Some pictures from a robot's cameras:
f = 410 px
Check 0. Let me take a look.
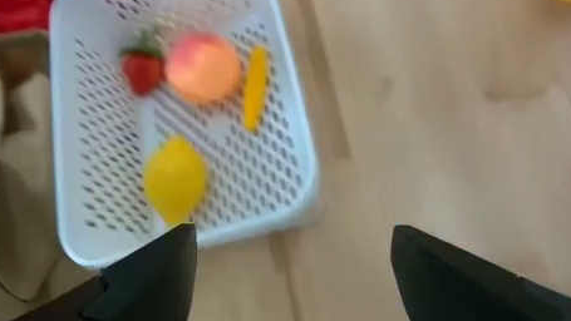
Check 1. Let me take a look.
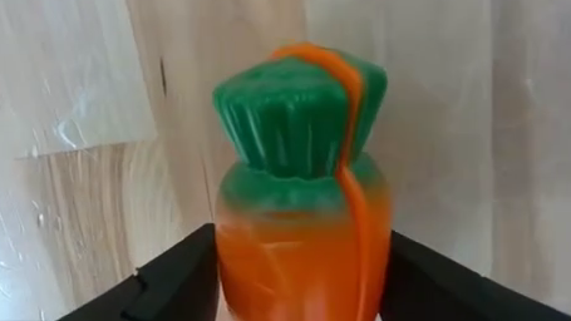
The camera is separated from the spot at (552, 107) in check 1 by 11.5 cm.
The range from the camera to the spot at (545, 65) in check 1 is 11.3 cm.
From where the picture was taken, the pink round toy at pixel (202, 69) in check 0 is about 27.7 cm away.
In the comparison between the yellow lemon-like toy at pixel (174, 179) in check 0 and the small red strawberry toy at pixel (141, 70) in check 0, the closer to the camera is the yellow lemon-like toy.
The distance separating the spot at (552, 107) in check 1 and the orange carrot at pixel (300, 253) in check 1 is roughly 8.4 cm.
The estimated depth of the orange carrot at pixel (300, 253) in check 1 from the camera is 8.4 cm.
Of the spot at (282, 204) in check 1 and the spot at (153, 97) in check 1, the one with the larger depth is the spot at (153, 97) in check 1.
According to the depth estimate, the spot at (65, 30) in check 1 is 10.7 cm from the camera.
